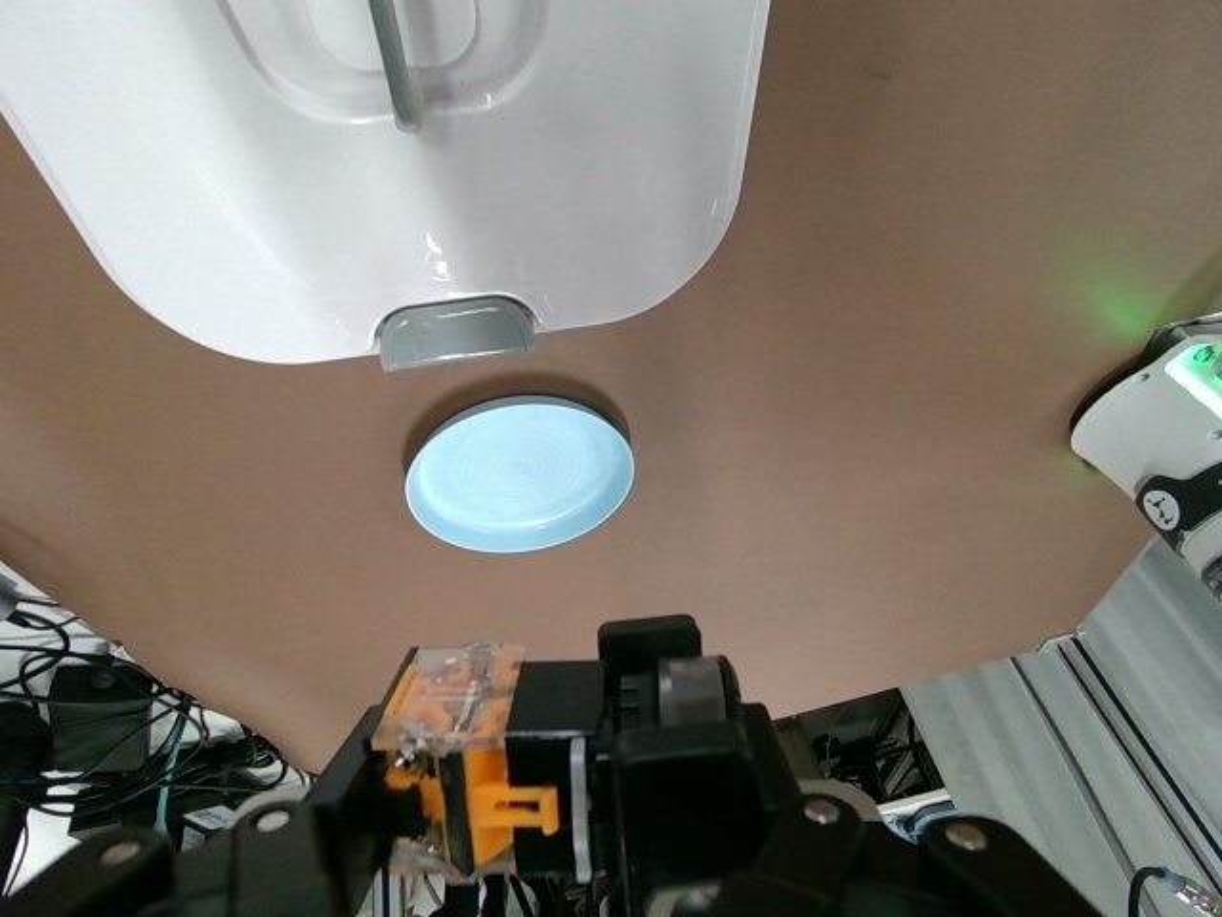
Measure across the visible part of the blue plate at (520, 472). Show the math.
Real size ≈ 18.4 cm
Edge pixels: (407, 473), (632, 473)
Size in the image = 632 - 407 = 225 px
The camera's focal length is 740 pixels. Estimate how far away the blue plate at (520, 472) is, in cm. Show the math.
Depth = focal length × real size / size in the image = 740 × 18.4 / 225 = 60.5 cm
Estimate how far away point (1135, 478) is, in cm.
66.9
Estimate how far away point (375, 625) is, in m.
0.754
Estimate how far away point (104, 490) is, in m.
0.541
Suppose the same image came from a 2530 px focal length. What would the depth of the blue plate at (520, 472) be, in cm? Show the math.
Depth = focal length × real size / size in the image = 2530 × 18.4 / 225 = 206.9 cm
